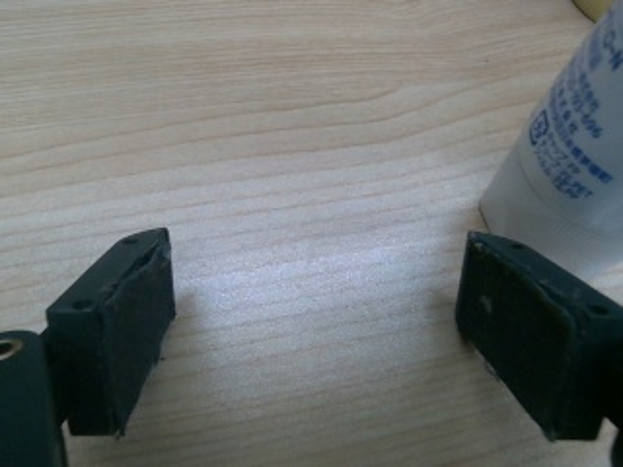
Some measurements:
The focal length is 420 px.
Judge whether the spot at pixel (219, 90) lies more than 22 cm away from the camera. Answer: no
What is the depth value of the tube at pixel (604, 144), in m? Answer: 0.079 m
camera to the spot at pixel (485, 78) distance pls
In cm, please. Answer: 15.2 cm
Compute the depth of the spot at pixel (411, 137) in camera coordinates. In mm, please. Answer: 136 mm
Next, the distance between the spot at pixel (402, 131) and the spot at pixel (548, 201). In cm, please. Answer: 5.4 cm
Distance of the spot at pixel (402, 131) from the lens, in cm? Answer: 13.6 cm
